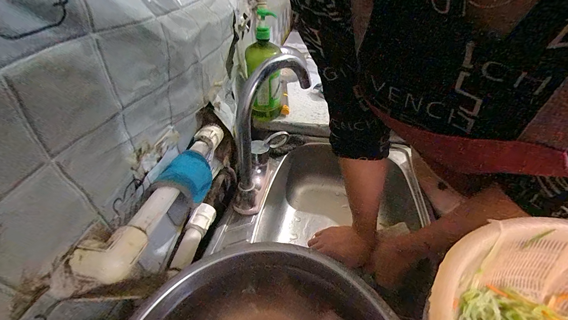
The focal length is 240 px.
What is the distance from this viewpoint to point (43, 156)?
0.621 feet

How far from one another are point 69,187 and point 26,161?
41 millimetres

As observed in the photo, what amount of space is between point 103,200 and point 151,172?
8.3cm

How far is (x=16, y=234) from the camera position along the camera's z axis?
0.575 feet

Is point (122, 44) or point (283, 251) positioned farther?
point (283, 251)

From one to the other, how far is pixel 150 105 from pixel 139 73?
1.81 inches

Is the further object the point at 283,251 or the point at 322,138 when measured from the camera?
the point at 322,138

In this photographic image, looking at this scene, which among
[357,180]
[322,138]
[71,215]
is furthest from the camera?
[322,138]

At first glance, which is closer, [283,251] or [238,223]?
[283,251]

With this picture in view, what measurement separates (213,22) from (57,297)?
37.7 centimetres

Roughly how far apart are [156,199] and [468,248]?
1.079 ft

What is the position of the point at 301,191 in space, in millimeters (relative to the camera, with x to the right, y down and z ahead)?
(52, 93, 733)

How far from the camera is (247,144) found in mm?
413

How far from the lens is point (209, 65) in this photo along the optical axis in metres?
0.390

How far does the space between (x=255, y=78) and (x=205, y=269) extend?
269 millimetres

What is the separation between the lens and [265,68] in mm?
369

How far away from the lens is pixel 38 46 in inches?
6.53

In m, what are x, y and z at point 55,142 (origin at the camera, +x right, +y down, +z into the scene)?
(-0.183, -0.014, 0.196)

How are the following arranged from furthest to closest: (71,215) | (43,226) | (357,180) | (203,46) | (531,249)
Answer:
(357,180) → (203,46) → (531,249) → (71,215) → (43,226)

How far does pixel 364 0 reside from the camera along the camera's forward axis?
0.748 feet

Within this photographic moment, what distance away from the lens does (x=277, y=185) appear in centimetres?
67.3

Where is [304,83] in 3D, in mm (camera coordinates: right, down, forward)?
(41, -147, 473)

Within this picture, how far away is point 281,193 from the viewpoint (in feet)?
2.227
